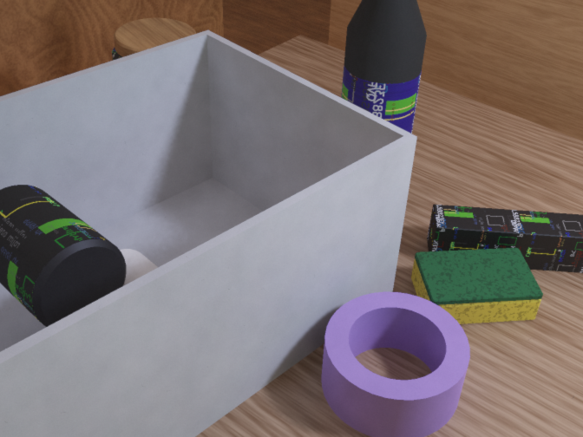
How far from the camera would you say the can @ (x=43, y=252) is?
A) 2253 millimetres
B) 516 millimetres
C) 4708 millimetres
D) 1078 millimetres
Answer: B
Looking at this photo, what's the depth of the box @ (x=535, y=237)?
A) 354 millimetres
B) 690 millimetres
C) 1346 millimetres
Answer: B
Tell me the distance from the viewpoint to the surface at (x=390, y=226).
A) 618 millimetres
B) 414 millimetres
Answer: A
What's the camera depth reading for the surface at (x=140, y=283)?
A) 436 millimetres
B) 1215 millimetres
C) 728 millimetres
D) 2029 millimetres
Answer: A
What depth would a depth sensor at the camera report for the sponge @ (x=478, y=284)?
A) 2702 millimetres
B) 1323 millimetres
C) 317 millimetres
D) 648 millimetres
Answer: D
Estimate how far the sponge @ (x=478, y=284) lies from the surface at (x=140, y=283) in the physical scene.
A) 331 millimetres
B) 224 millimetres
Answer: A
